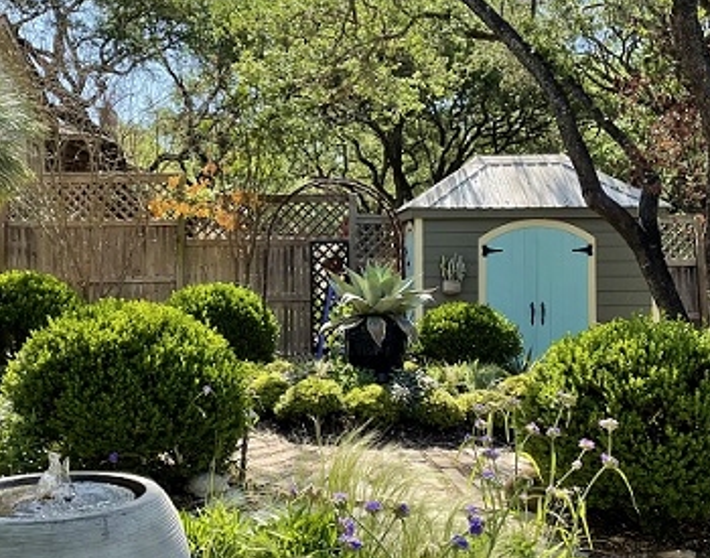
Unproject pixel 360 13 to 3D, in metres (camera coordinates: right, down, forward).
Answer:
(0.05, -2.67, 10.06)

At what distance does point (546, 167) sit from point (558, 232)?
999 mm

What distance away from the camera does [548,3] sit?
11.6m

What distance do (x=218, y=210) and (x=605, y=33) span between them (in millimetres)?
6566

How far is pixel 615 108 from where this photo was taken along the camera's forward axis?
15.0 m

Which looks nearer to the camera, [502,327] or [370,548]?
[370,548]

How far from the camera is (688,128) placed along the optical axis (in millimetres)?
10400

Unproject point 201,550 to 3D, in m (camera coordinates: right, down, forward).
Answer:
(-0.42, 0.75, 2.76)

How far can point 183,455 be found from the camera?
497 cm

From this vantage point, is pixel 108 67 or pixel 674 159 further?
pixel 108 67

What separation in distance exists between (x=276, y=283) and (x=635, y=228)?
15.5 feet

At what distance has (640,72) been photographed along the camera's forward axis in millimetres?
12387

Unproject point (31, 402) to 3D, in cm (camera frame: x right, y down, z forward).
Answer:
(-157, 60, 489)

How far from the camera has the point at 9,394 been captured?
5093 mm

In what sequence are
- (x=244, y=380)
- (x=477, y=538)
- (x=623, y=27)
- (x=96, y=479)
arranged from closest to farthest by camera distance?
(x=96, y=479)
(x=477, y=538)
(x=244, y=380)
(x=623, y=27)

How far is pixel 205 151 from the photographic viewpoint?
1502 centimetres

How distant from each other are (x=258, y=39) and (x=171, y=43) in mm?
6944

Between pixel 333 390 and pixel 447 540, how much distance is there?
5.07 metres

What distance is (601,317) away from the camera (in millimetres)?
11459

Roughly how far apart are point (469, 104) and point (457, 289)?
24.6 ft

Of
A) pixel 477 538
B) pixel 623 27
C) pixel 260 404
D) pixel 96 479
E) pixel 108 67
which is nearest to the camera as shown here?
pixel 96 479

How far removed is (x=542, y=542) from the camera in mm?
3219

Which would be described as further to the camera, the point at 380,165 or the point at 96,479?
the point at 380,165
